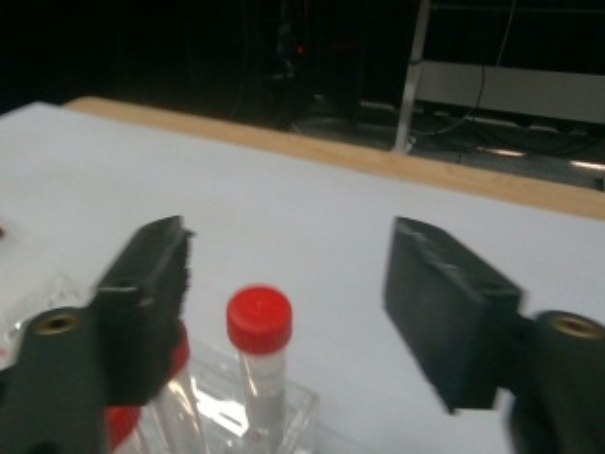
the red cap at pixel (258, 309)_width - 0.019 m.
